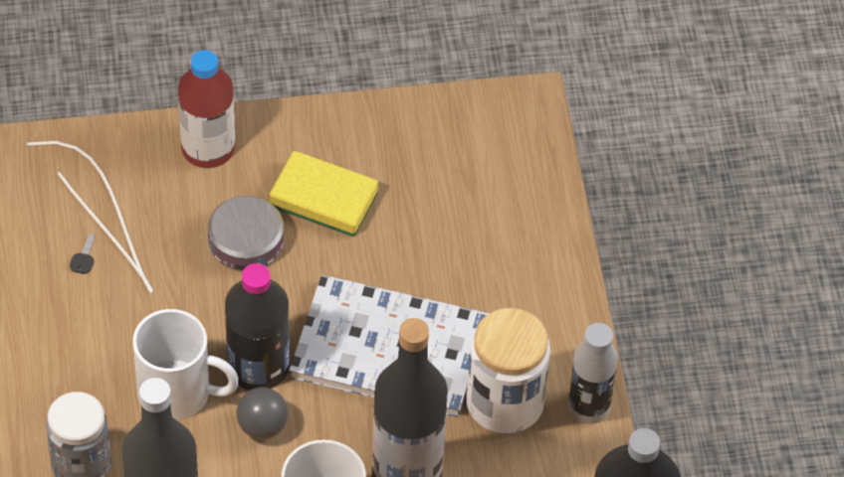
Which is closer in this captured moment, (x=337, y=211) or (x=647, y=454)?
(x=647, y=454)

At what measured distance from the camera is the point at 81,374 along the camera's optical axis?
11.727ft

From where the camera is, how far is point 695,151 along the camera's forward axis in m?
4.521

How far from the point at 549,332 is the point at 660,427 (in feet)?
2.230

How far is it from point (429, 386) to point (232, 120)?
0.522m

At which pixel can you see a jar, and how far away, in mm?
(78, 436), 3407 mm

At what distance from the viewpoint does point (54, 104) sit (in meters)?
4.534

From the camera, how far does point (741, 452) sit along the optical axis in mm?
4247

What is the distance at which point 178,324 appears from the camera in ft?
11.553

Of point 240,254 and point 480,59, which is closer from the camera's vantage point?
point 240,254

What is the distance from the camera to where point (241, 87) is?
4561mm

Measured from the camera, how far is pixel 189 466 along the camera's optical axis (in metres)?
3.296

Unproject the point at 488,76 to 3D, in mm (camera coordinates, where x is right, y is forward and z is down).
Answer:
(94, 4585, -230)

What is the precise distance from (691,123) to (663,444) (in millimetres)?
528

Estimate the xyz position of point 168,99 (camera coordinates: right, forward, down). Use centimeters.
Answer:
(-35.5, 454.5, -19.4)

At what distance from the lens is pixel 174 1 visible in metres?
4.644

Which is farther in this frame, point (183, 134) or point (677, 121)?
point (677, 121)

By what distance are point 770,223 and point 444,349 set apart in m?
0.990
